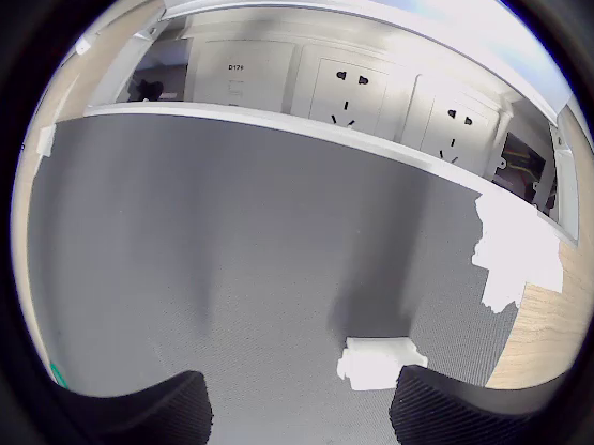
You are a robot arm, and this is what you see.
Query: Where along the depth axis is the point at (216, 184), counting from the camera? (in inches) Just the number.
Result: 4.2
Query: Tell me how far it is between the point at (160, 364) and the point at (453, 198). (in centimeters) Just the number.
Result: 14.1
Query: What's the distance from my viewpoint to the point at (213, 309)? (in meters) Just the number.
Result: 0.104
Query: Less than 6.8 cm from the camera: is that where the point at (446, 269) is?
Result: No
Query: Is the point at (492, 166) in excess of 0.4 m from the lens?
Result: No
